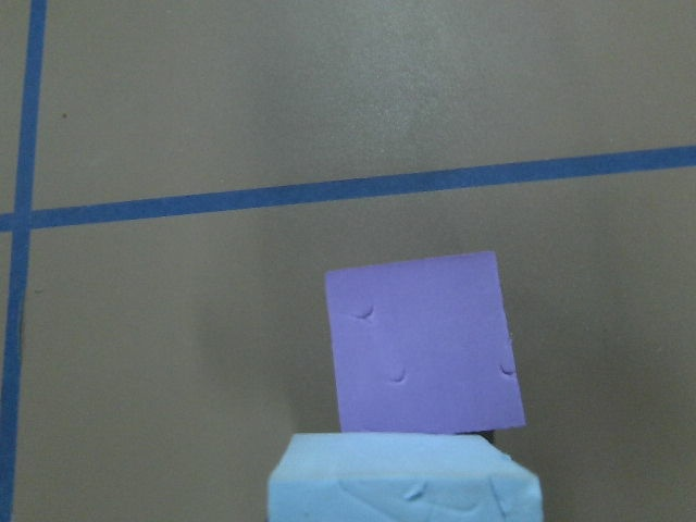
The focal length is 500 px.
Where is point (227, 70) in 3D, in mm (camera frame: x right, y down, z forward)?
(-63, -101, 267)

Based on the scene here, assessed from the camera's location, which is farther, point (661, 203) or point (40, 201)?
point (40, 201)

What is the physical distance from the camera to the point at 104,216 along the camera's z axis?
0.848 feet

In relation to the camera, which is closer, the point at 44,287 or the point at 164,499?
the point at 164,499

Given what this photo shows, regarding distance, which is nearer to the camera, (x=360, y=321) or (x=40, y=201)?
(x=360, y=321)

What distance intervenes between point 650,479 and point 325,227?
18.2 cm

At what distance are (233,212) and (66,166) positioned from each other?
9.5cm

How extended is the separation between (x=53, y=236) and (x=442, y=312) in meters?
0.205

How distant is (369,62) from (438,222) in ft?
0.303

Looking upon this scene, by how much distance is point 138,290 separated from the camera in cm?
25.0

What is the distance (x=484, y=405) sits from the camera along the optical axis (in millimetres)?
166

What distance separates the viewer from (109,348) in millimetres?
246

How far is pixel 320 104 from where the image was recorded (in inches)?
10.21

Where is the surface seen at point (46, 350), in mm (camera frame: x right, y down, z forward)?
(-148, 45, 249)

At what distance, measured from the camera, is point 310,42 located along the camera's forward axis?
26.6 cm

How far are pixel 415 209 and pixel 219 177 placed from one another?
0.101 meters

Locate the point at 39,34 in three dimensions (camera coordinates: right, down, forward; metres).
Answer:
(-0.172, -0.127, 0.281)

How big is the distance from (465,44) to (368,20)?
0.053 m

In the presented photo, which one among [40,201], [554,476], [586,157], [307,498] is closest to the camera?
[307,498]

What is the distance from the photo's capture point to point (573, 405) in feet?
0.733

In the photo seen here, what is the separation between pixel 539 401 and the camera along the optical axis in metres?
0.225

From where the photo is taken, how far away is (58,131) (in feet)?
0.884

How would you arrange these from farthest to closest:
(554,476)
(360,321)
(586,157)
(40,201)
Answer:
(40,201), (586,157), (554,476), (360,321)
